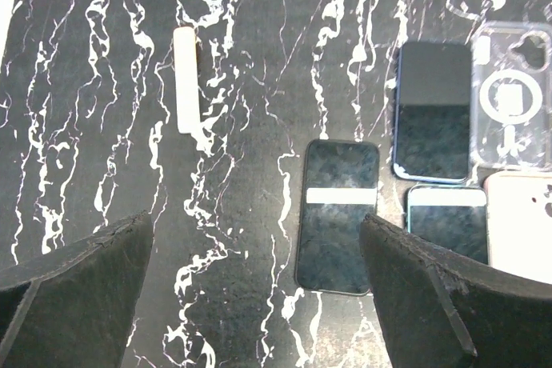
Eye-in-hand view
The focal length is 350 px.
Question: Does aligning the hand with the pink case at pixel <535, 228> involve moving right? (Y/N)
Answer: Y

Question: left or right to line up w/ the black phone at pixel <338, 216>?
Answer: right

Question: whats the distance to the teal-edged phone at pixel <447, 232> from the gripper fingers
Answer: 24.7 centimeters

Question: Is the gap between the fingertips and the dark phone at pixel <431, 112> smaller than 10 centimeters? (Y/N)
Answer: N

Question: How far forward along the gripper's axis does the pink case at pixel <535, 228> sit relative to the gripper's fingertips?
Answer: 8.4 centimeters

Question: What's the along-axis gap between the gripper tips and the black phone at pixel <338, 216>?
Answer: 10.5 centimeters

